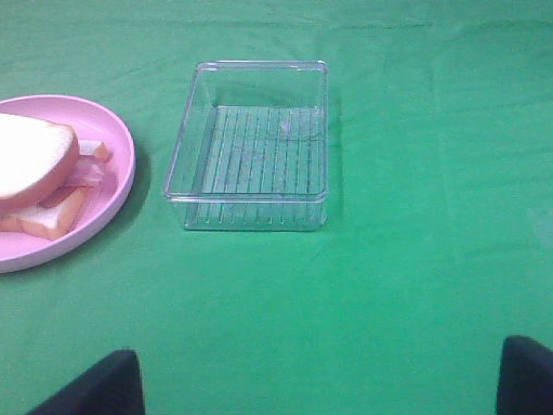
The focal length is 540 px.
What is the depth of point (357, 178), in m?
0.501
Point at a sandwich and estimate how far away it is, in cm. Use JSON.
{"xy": [33, 173], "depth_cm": 43.3}
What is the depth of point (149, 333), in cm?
40.1
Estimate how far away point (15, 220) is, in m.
0.448
